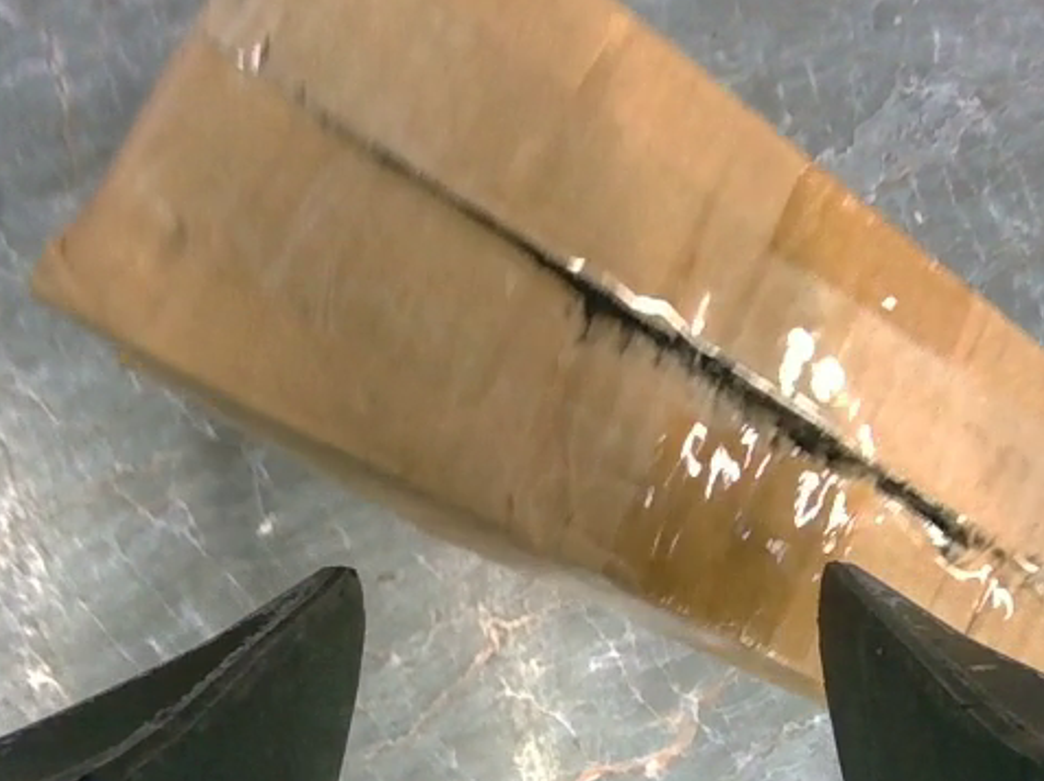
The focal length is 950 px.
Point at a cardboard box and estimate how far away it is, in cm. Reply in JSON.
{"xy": [451, 237], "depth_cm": 13.0}
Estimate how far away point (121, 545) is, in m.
0.27
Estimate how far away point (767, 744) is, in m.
0.36
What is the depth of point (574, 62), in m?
0.14
